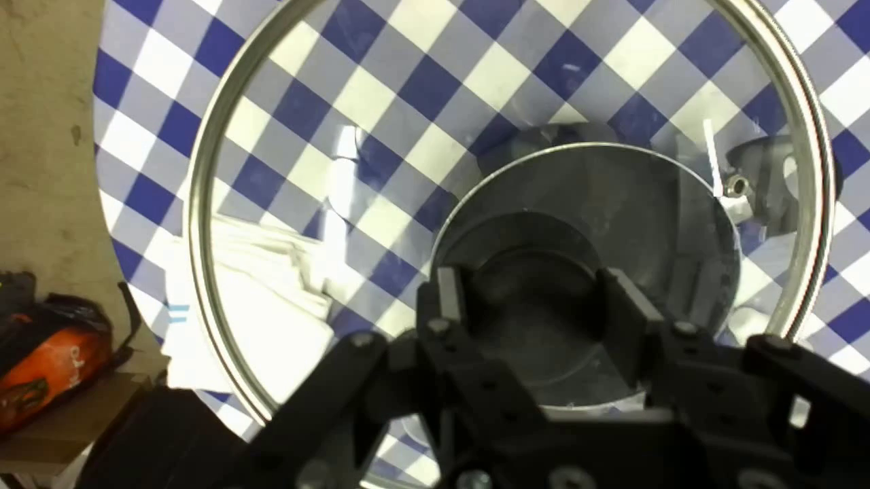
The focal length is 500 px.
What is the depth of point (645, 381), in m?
0.135
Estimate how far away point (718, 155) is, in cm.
45.1
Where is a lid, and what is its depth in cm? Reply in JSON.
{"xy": [388, 97], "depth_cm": 45.1}
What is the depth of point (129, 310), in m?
1.530
